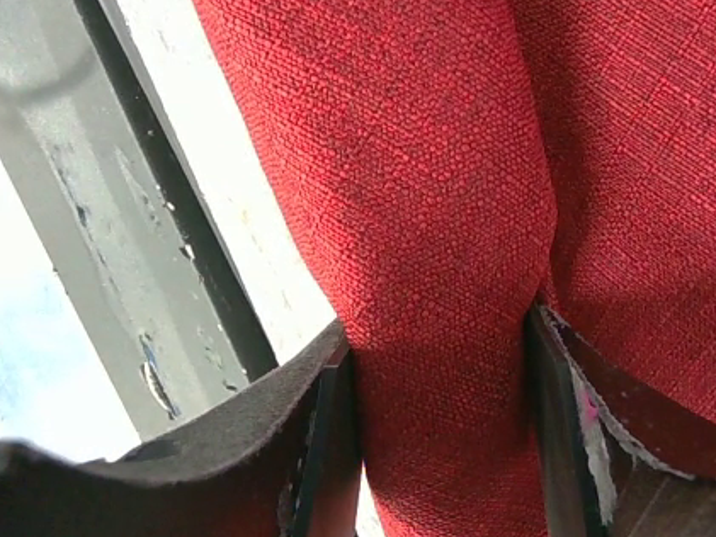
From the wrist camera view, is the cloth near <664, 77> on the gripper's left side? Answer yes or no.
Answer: no
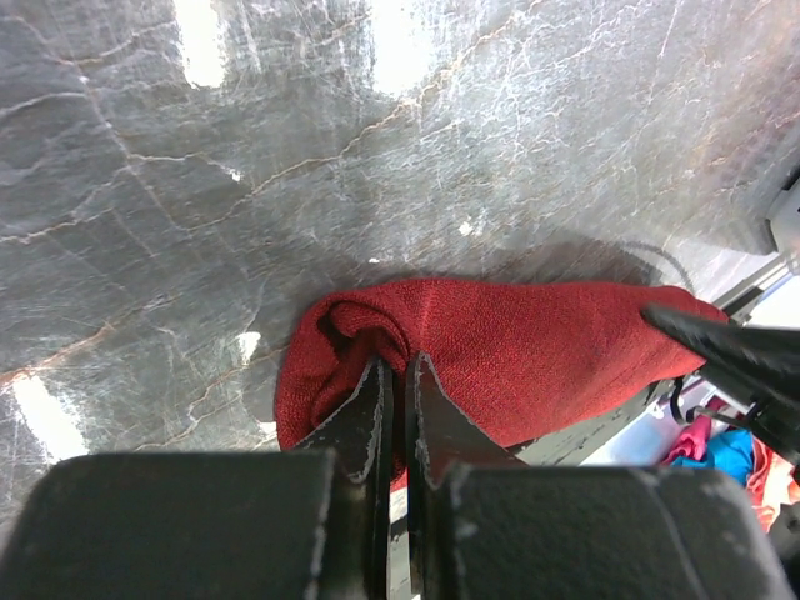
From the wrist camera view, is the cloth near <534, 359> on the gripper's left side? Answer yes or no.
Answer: no
